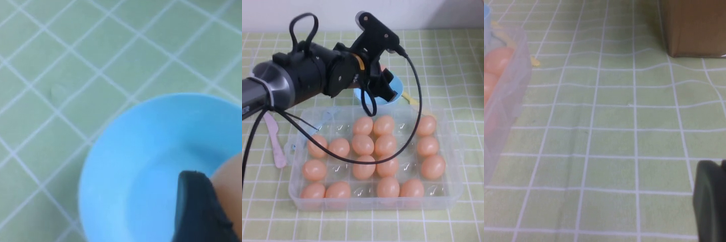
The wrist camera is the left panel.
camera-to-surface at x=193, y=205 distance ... 9.6 centimetres
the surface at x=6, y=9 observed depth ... 44.0 centimetres
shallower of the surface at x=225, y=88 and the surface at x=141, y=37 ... the surface at x=225, y=88
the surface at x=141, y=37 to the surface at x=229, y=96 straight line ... 10.3 centimetres
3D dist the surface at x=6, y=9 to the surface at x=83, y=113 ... 17.3 centimetres
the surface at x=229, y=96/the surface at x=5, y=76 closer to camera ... the surface at x=229, y=96
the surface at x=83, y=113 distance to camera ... 34.6 centimetres
